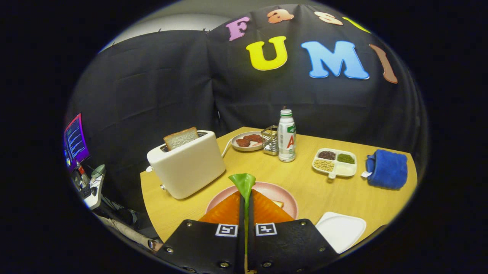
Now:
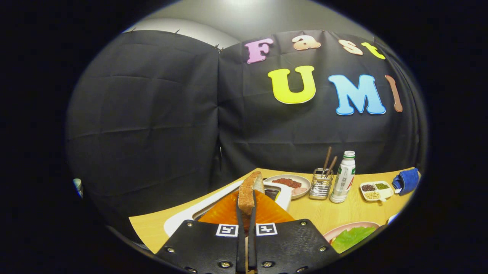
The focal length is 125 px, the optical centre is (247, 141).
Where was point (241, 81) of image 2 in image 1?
[227, 56]
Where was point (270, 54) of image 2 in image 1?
[247, 31]
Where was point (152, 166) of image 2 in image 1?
[162, 134]
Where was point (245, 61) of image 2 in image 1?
[227, 39]
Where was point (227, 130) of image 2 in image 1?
[221, 98]
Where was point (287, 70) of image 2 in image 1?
[262, 42]
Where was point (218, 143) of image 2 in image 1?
[215, 108]
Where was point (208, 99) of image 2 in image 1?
[202, 74]
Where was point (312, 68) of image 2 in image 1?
[284, 38]
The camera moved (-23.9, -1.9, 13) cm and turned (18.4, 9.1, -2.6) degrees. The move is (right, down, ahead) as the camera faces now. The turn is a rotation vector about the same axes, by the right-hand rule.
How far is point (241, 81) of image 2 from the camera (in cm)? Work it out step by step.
Match in image 1: (227, 56)
Lens distortion: too large to triangulate
Depth ≈ 84.9 cm
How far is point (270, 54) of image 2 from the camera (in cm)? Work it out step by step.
Match in image 1: (247, 31)
Lens distortion: too large to triangulate
Depth ≈ 71.0 cm
